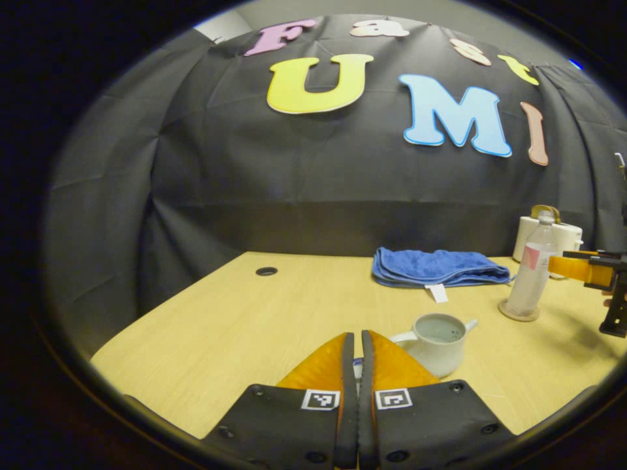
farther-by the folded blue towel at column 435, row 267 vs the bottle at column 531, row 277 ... 0.240 meters
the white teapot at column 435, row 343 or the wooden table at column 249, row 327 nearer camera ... the white teapot
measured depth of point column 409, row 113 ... 0.485 meters
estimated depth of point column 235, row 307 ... 0.355 meters
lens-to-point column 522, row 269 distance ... 0.209 meters
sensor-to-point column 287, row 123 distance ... 0.539 meters
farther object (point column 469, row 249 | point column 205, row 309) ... point column 469, row 249
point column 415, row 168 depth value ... 0.523 meters
